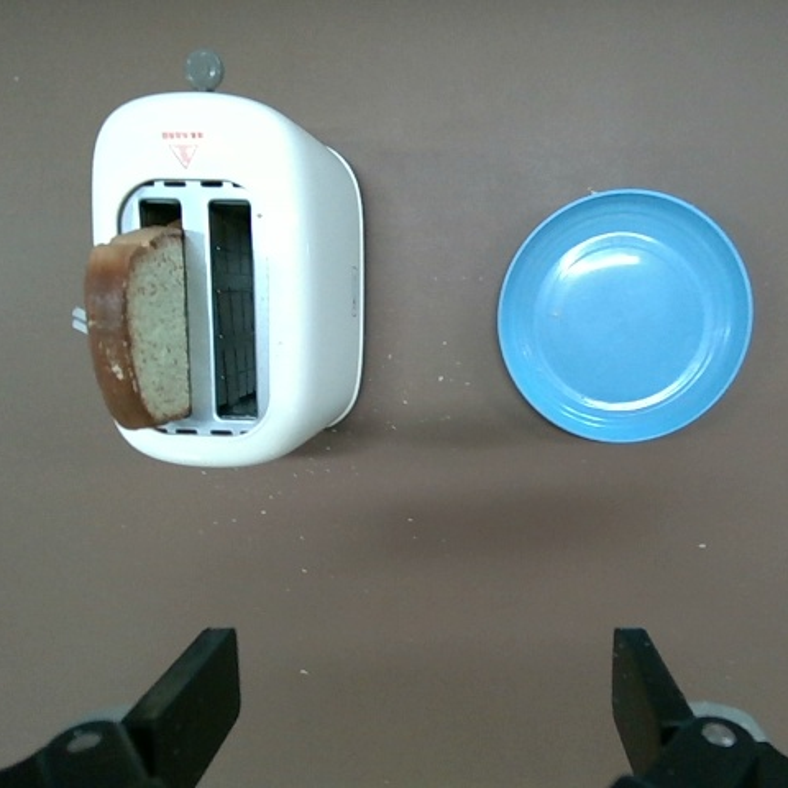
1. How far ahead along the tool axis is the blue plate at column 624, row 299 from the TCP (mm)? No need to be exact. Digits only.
363
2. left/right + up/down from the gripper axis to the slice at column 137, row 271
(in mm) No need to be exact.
left: 157; up: 114
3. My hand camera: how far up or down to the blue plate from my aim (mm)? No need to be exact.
up: 114
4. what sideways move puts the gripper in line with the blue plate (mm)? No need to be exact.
right: 136
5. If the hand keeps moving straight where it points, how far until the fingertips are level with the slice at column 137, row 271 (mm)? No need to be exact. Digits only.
165
